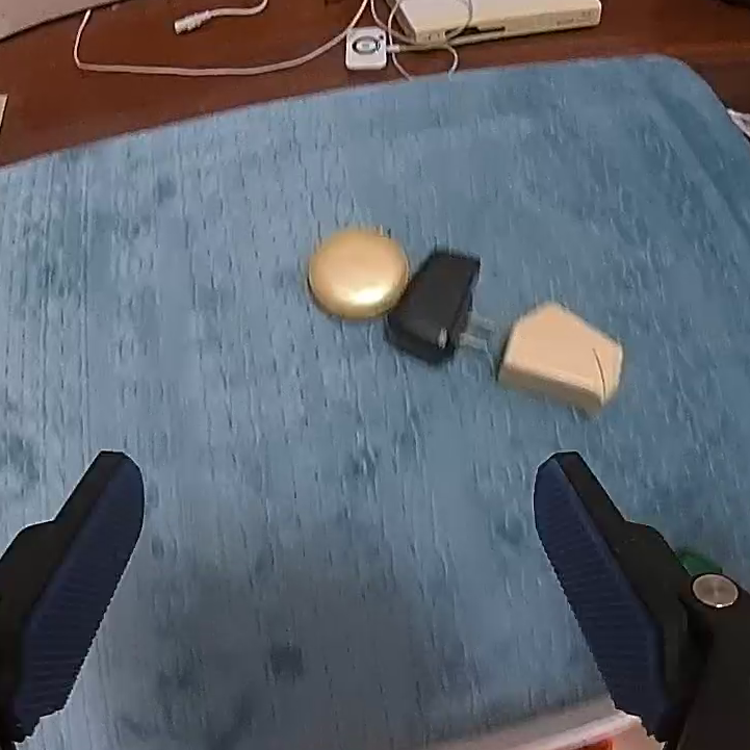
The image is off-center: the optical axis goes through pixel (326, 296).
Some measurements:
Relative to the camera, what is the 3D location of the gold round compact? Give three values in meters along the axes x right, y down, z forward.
(0.013, -0.013, 0.340)
